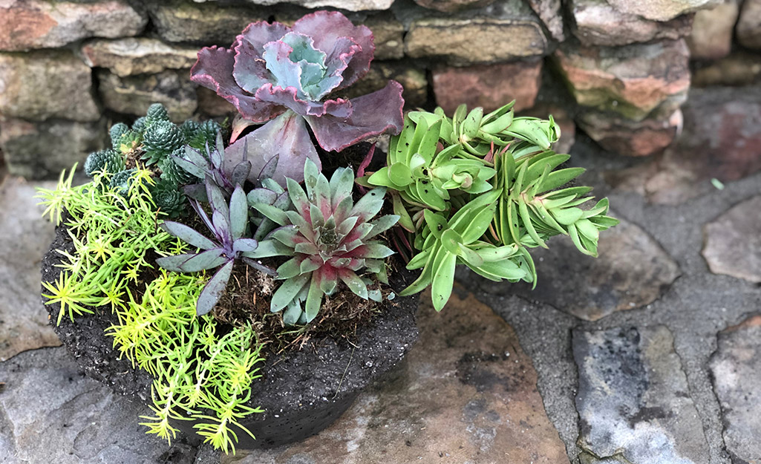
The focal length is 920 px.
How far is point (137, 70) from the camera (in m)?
0.84
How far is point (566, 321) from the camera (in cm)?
84.2
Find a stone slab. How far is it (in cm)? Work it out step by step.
Pixel: (440, 402)
Opposite edges: (224, 463), (535, 372)
Size in pixels = sqrt((535 - 224)**2 + (463 - 372)**2) = 324 px
True size ~ 26.6 cm
Distance from the camera = focal length * true size / size in pixels = 920 * 26.6 / 324 = 75.5 cm
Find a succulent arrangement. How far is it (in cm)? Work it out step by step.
Pixel: (295, 212)
Opposite edges: (44, 285), (555, 139)
Size in pixels = sqrt((555 - 44)**2 + (285 - 139)**2) = 531 px
True size ~ 39.5 cm
Distance from the camera = focal length * true size / size in pixels = 920 * 39.5 / 531 = 68.4 cm
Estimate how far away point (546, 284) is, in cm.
87.5
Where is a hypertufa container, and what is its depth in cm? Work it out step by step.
Pixel: (285, 375)
Opposite edges: (66, 347), (398, 363)
Size in pixels = sqrt((398 - 66)**2 + (363 - 347)**2) = 332 px
True size ~ 24.1 cm
Distance from the camera = focal length * true size / size in pixels = 920 * 24.1 / 332 = 66.8 cm
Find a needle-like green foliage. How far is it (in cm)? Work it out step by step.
Pixel: (151, 310)
Opposite edges: (62, 174), (236, 440)
Size in pixels = sqrt((236 - 62)**2 + (440 - 174)**2) = 318 px
True size ~ 23.0 cm
Distance from the camera = focal length * true size / size in pixels = 920 * 23.0 / 318 = 66.5 cm
